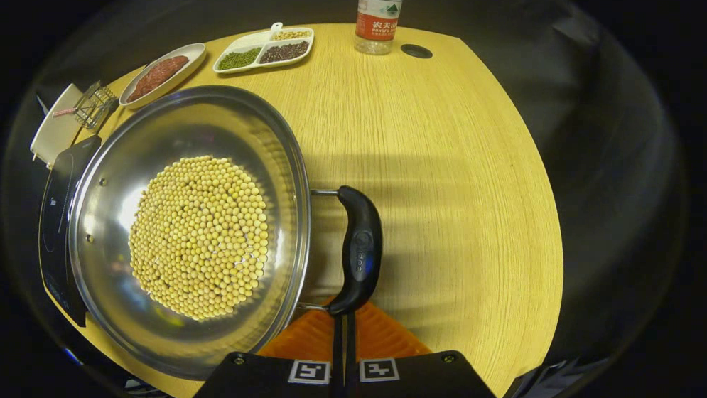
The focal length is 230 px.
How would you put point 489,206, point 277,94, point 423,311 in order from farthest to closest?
point 277,94
point 489,206
point 423,311

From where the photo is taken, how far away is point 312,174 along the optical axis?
0.20 metres

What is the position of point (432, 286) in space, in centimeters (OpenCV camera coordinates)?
(6.6, 8.1, 16.8)

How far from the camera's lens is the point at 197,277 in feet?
0.51

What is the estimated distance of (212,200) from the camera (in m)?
0.18

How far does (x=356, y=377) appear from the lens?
0.185 ft

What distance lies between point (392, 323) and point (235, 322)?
125mm

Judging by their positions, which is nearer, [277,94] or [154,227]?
[154,227]

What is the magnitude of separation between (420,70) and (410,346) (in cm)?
36.4

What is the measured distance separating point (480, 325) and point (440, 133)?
0.22 metres

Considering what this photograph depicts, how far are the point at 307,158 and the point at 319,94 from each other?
0.11 meters

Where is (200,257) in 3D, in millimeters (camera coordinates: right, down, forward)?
(-135, 58, 162)

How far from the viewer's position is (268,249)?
0.558 ft

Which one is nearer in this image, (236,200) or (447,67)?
(236,200)

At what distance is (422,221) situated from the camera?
190 millimetres

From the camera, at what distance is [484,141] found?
0.756 feet

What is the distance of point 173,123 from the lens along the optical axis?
17.1 cm
